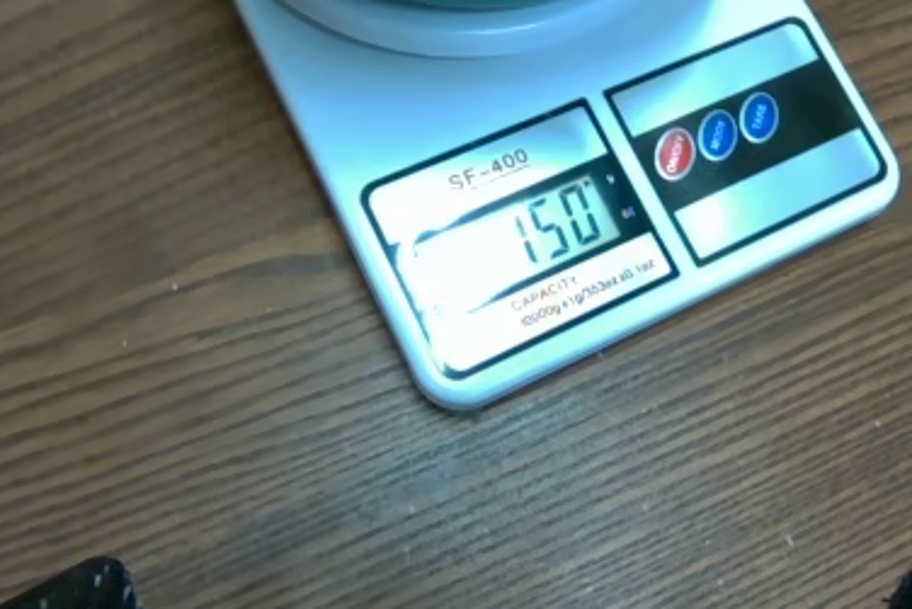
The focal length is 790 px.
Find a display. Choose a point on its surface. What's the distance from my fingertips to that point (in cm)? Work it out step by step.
Where the fingertips would meet: pixel (519, 606), depth ≈ 9.5 cm
Display: pixel (532, 236), depth ≈ 20.7 cm
Ahead = object depth - fingertip depth = 20.7 - 9.5 = 11.2 cm
Right of the fingertips ≈ 0.2 cm
Down from the fingertips ≈ -5.8 cm
Total distance = √(ahead² + right² + down²) = √(11.2² + 0.2² + (-5.8)²) = 12.6 cm
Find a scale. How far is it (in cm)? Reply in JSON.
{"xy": [590, 151], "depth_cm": 21.4}
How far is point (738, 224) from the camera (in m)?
0.216
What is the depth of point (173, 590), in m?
0.188
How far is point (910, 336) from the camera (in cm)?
22.7
